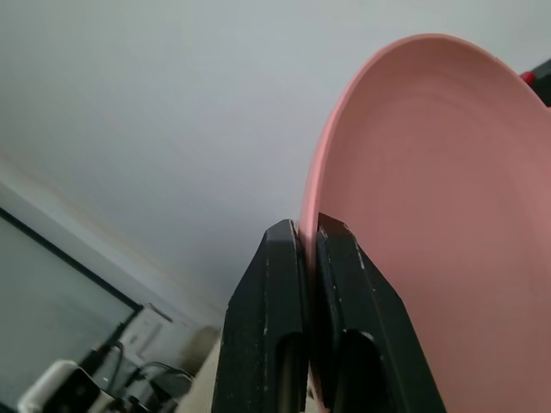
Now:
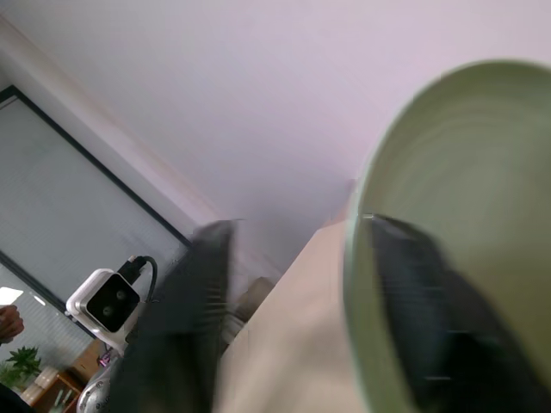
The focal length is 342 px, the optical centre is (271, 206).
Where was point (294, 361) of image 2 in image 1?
out of view
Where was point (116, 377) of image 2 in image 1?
on the gripper
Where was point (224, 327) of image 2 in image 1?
on the gripper
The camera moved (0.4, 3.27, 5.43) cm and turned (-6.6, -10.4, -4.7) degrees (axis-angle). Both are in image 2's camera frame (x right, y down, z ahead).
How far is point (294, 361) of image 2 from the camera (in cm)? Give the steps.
Match in image 1: out of view, so can't triangulate
Estimated depth ≈ 47.1 cm
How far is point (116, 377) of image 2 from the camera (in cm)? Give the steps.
Match in image 1: it moves with the camera, so can't triangulate
Estimated depth ≈ 6.3 cm
